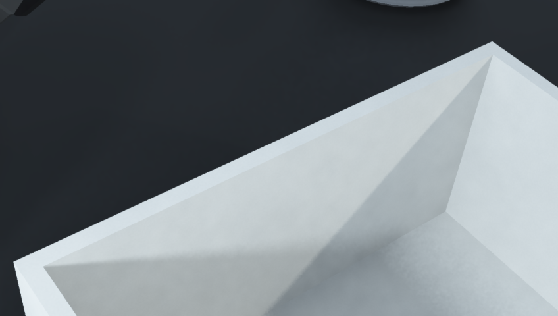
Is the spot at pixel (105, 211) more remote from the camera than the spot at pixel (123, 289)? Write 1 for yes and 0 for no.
1

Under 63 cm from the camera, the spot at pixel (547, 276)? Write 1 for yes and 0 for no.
1

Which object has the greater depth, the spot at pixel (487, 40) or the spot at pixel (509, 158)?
the spot at pixel (487, 40)

